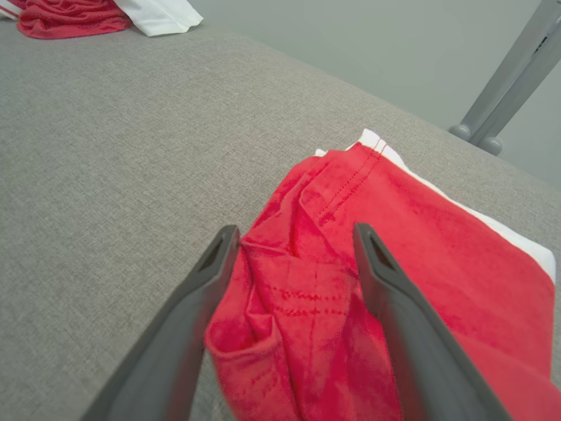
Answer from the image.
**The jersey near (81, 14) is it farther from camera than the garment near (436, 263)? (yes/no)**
yes

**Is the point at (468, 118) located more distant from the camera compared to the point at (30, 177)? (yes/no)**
yes

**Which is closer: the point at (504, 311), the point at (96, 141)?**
the point at (504, 311)

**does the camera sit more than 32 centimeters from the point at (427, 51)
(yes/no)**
yes

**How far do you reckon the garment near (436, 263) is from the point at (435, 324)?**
about 7.9 centimeters

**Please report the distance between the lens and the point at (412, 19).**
about 47.4 centimeters

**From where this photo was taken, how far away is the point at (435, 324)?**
about 6.7 centimeters

